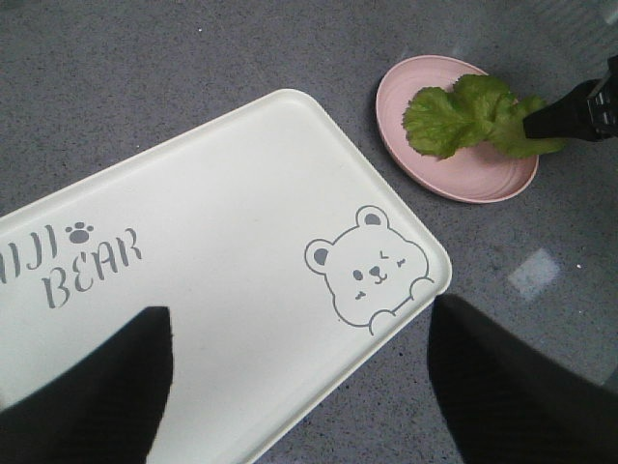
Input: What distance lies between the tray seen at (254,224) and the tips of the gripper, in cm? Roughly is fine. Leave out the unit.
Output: 33
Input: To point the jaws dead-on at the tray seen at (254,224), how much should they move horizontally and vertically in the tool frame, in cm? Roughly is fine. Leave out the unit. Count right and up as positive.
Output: [-4, -10]
